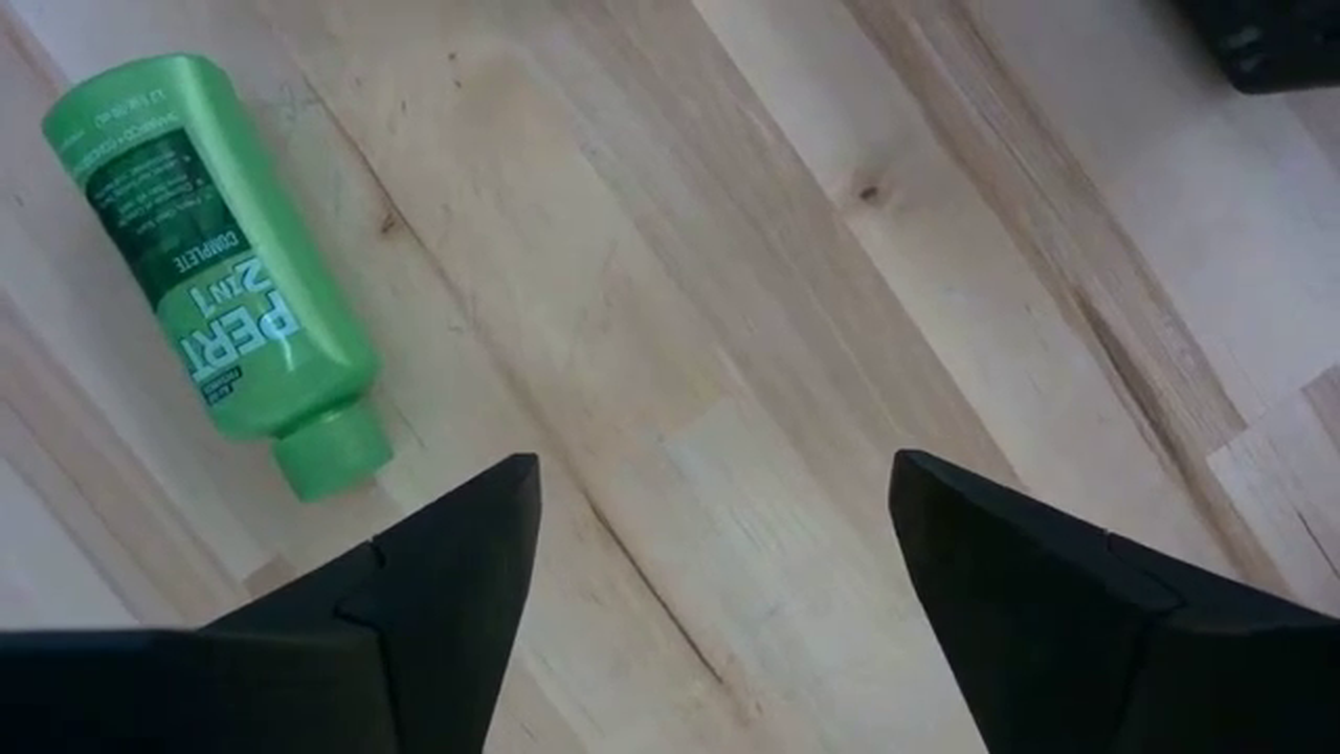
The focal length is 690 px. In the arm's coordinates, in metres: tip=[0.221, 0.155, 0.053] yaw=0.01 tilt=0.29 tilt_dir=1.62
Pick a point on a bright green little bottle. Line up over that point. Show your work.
Bright green little bottle: at (220, 264)
Spot straight below the gripper: (711, 431)
Offset right in the image ≈ -0.103 m
Offset up in the image ≈ 0.040 m
Image right, in the arm's axes = (cos(yaw), sin(yaw)) = (cos(0.01), sin(0.01)) = (1.000, 0.010)
Image up, in the arm's axes = (-sin(yaw), cos(yaw)) = (-0.010, 1.000)
Move = offset right × image right + offset up × image up = -0.103 × (1.000, 0.010) + 0.040 × (-0.010, 1.000) = (-0.103, 0.039) m
New position = tip + move = (0.221, 0.155) + (-0.103, 0.039) = (0.118, 0.194) m
Distance to move = √((-0.103)² + 0.039²) = 0.110 m
Lined up before moving (within 0.02 m)? 0.110 ≥ 0.02, so no
